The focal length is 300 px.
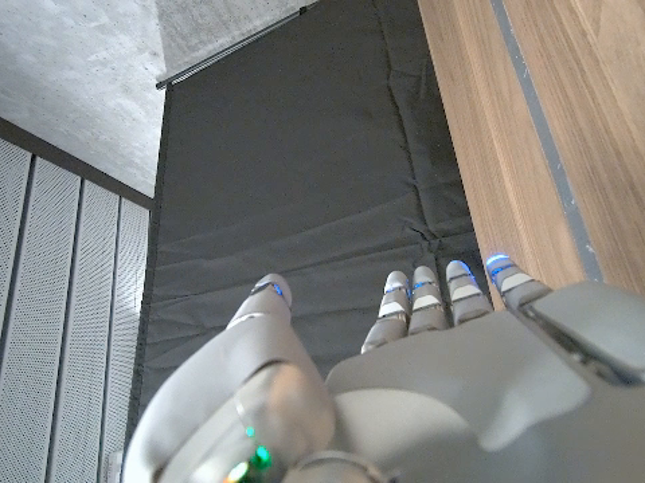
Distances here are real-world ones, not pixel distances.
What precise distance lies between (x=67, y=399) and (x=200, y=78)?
134.2cm

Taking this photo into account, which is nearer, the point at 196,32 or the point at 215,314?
the point at 215,314

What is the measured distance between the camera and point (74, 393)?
53.19 inches

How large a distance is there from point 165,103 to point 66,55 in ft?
1.073

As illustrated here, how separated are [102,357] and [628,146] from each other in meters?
1.894

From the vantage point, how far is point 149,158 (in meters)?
1.606

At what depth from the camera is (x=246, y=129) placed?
0.914m

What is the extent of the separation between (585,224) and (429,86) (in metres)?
0.581

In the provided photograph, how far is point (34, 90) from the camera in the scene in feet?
3.936

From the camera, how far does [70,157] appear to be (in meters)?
1.540

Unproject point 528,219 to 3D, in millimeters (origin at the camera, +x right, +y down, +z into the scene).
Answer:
(211, -20, 290)

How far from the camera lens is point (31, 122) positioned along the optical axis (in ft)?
4.389

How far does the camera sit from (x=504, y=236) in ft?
1.180

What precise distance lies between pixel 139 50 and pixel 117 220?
36.88 inches

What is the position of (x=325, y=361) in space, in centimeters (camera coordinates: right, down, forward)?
(0.9, 24.1, 63.6)

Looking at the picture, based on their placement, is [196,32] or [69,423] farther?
[69,423]

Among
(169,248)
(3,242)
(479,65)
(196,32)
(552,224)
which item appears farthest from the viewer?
(3,242)

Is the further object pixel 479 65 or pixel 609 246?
pixel 479 65

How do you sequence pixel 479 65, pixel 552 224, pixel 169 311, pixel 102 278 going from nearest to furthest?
1. pixel 552 224
2. pixel 479 65
3. pixel 169 311
4. pixel 102 278

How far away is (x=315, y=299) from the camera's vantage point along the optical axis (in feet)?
2.242

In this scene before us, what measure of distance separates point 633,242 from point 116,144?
1.800 m

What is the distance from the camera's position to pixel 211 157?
93.8cm

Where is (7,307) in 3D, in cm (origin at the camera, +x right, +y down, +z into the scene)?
(-119.1, 23.7, 121.1)
